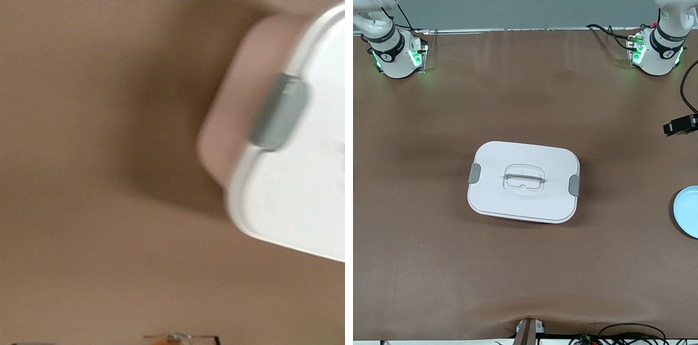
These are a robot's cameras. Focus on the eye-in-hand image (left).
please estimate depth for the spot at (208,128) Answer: 544 mm
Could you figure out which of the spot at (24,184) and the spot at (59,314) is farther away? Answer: the spot at (59,314)
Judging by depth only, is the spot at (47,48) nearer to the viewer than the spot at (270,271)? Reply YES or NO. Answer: YES
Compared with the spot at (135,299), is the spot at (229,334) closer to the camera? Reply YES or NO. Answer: NO
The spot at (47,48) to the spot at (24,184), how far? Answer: 149 mm
